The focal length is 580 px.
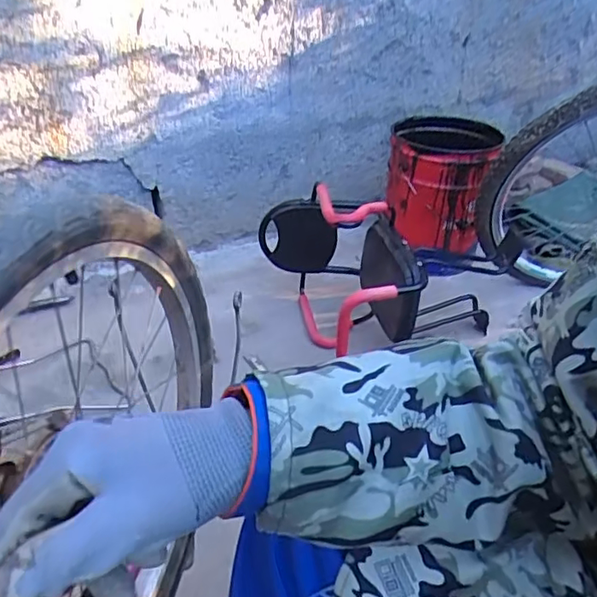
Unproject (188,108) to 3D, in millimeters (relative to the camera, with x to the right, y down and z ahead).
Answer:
(-274, -471, 1432)

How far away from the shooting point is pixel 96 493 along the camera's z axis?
0.897ft

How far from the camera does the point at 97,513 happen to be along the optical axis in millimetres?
264

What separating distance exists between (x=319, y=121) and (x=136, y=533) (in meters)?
1.474

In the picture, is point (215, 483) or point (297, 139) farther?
point (297, 139)

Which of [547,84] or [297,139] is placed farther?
[547,84]

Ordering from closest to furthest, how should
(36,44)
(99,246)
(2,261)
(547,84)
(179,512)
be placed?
(179,512) → (2,261) → (99,246) → (36,44) → (547,84)

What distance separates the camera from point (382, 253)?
1346 mm

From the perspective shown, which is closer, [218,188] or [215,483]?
[215,483]

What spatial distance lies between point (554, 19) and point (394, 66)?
0.614 m

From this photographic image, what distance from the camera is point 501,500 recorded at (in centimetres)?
33.8

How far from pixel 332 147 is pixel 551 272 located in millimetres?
687

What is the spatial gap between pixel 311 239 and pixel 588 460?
3.474 ft

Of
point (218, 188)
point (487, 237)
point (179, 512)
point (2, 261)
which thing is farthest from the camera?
point (218, 188)

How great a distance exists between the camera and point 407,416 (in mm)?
328

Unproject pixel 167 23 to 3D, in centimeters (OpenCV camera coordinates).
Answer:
(-29.9, -62.8, 131.7)

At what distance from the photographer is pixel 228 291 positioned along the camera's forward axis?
1.417 meters

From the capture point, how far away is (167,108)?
4.627ft

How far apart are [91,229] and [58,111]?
102.7cm

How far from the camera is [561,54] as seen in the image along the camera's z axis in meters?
1.916

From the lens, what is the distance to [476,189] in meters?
1.423

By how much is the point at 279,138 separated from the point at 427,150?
0.403 meters

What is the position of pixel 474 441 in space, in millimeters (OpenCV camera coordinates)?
(106, 86, 347)
